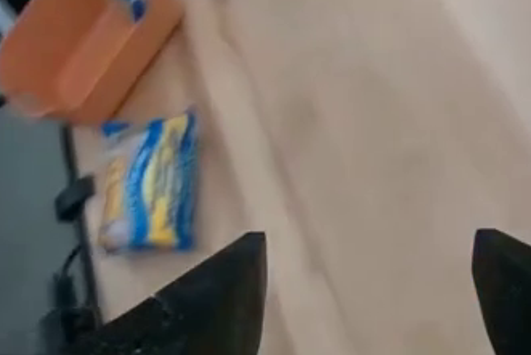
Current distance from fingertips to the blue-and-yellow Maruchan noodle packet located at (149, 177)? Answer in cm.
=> 41.4 cm
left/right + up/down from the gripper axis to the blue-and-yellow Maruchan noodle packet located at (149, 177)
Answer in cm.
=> left by 16.8 cm, down by 12.8 cm
